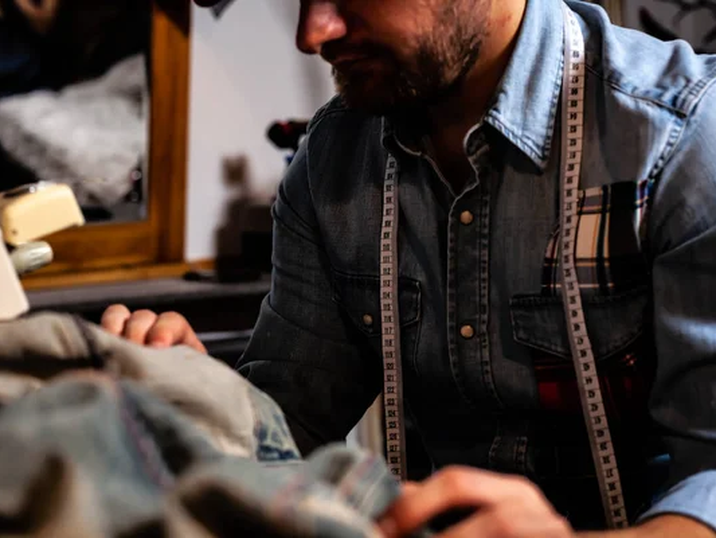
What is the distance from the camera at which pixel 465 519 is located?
0.55 metres

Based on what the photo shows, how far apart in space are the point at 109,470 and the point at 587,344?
61cm

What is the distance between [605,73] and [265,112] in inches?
56.5

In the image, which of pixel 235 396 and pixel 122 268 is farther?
pixel 122 268

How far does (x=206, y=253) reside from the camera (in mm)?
2295

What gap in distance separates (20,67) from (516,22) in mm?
1260

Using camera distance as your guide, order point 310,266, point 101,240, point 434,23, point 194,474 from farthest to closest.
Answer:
1. point 101,240
2. point 310,266
3. point 434,23
4. point 194,474

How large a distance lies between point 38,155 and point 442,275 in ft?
4.02

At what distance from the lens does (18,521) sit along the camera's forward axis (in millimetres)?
422

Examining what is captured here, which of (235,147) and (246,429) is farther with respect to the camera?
(235,147)

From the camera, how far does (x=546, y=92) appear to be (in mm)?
994

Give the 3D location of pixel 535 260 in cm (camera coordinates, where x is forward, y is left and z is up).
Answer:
(98, -18, 1)

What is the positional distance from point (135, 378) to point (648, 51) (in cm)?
68

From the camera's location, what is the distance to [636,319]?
943mm

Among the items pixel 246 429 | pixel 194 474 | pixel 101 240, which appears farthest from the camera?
pixel 101 240

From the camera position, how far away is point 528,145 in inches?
38.4

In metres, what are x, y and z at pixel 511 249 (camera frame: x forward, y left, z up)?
(1.00, -0.16, 0.02)

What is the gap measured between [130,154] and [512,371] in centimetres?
134

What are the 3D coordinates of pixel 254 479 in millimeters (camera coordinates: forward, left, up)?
(442, 47, -96)

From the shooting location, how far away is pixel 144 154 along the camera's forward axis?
2.13m

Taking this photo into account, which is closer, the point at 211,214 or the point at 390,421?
the point at 390,421

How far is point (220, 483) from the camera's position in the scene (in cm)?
43

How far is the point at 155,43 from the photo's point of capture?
2.11 metres
